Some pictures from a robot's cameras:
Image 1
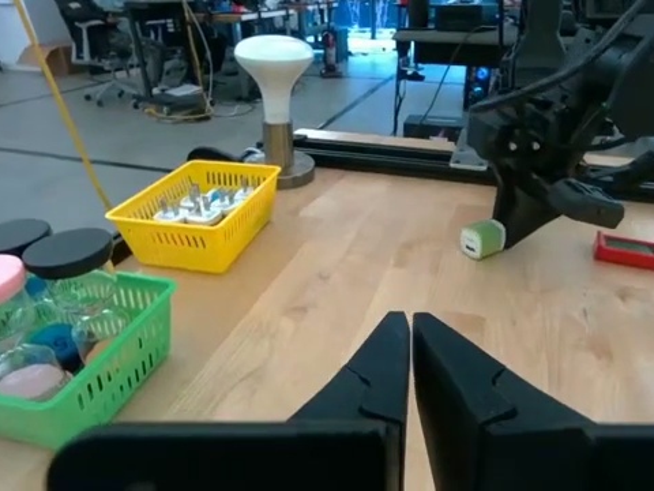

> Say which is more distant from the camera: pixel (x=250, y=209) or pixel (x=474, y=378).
Pixel (x=250, y=209).
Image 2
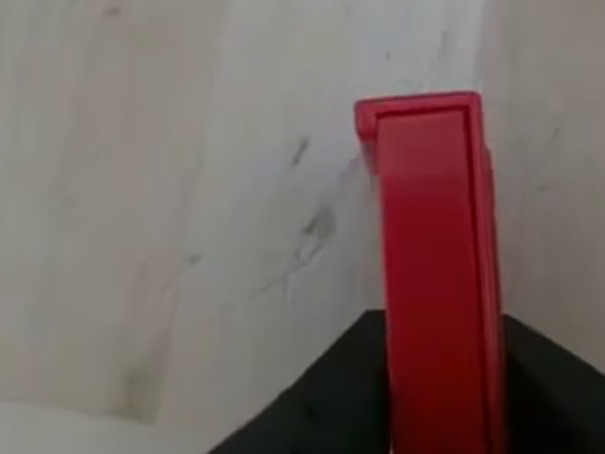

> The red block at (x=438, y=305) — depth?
Roughly 8.0 cm.
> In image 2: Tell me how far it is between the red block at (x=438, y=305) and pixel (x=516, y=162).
Roughly 4.3 cm.
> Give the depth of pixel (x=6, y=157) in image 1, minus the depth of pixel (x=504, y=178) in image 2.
324.8 cm.
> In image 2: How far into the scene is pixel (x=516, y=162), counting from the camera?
Roughly 11.1 cm.
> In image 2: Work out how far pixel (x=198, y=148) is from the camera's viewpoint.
Roughly 12.0 cm.
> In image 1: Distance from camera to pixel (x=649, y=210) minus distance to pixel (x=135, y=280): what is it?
Roughly 17.5 cm.
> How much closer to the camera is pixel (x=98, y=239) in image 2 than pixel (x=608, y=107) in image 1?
15.7 cm.
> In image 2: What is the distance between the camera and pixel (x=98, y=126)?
Roughly 12.3 cm.
